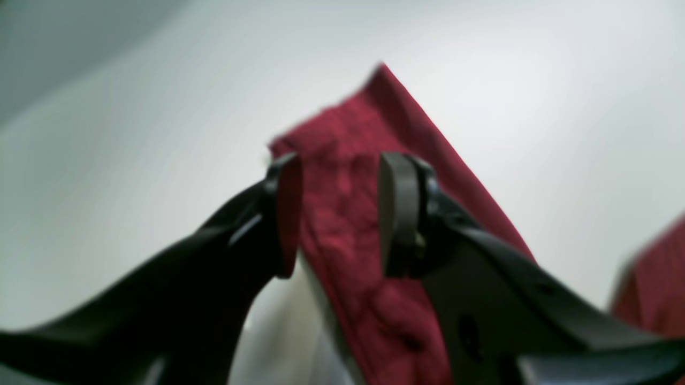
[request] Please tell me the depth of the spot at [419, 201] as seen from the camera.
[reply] 3.5 in
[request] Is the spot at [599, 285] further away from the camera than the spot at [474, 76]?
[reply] no
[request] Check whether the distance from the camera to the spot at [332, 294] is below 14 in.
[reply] yes
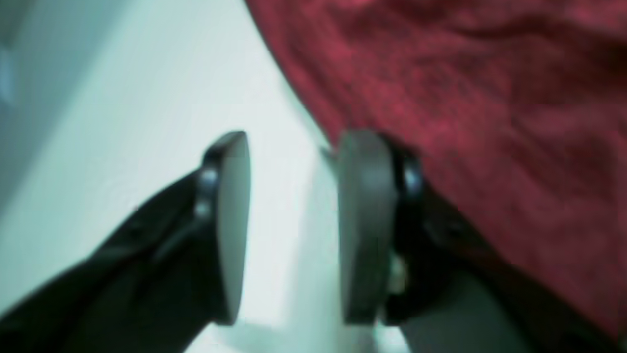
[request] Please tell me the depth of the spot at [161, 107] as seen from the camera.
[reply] 9.3 in
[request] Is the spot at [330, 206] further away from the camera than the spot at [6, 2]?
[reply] no
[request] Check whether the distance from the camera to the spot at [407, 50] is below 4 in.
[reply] no
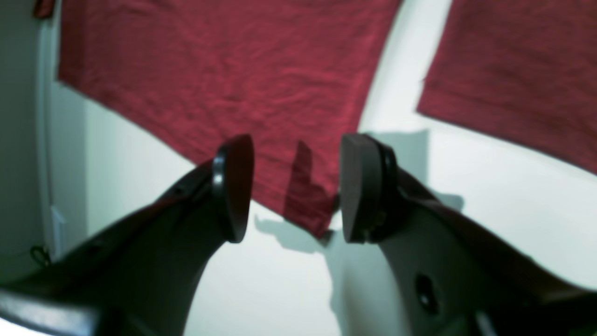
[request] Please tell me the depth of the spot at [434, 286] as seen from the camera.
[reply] 2.6 in
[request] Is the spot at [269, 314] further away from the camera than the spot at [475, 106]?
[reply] yes
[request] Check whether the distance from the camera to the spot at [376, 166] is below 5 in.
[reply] yes
